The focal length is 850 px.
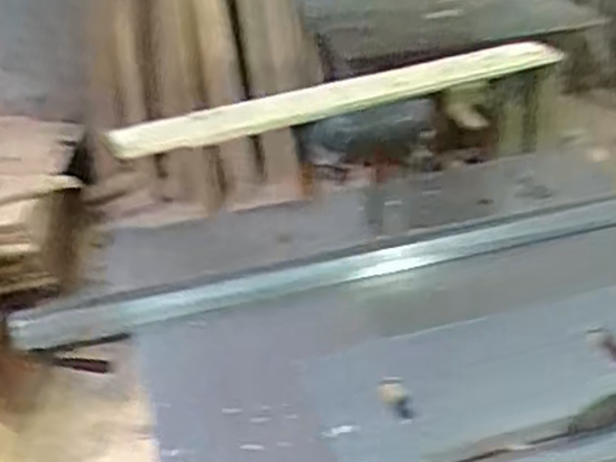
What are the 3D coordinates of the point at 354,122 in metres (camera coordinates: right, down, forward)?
(0.093, -0.218, 1.692)

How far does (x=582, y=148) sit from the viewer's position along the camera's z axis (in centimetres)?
170.0

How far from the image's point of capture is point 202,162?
2.625 m

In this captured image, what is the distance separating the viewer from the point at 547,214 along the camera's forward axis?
114.1cm

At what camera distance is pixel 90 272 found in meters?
2.370

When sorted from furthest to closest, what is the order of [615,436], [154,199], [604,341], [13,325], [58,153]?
[154,199] → [58,153] → [13,325] → [604,341] → [615,436]

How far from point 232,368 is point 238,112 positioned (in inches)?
23.13

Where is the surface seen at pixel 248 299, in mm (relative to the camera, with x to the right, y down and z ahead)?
(-82, 95, 1179)

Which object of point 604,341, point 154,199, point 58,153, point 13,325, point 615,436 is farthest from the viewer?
point 154,199

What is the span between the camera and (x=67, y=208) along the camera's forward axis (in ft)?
7.831

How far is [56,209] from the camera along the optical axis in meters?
2.381

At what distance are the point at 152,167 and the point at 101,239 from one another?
0.389 metres

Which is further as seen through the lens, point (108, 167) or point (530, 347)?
point (108, 167)

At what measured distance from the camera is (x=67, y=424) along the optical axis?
1.982 m

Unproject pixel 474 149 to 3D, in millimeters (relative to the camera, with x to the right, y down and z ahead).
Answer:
(353, -173, 1782)

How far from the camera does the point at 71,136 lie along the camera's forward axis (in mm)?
2556

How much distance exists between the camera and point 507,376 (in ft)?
3.279

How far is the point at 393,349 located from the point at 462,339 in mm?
85

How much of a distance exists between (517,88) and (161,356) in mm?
945

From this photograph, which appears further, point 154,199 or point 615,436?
point 154,199

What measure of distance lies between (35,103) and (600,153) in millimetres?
1757

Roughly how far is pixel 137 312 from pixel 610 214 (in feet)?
2.136

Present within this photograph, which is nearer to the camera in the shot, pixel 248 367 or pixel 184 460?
pixel 184 460
